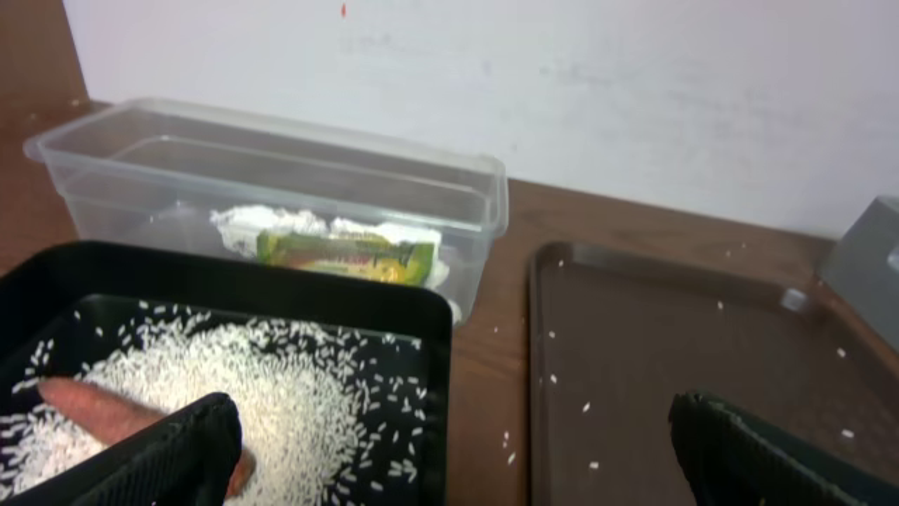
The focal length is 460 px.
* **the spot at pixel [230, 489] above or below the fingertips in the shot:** below
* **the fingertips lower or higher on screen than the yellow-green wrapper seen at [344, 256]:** lower
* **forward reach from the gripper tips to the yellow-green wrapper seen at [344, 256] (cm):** 20.9
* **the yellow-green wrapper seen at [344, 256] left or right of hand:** left
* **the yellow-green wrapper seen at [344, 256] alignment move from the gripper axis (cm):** 7.4 left and 6.7 down
